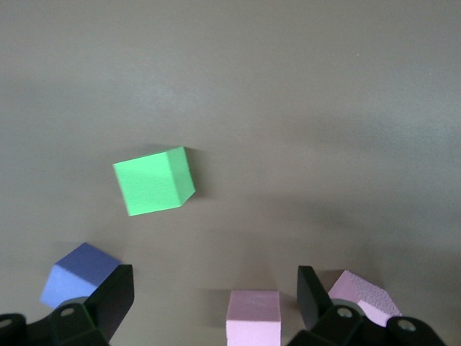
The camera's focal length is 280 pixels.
Can you estimate how wide the green foam cube near (154, 181) actually is? Give it in mm. No need to be exact. 81 mm
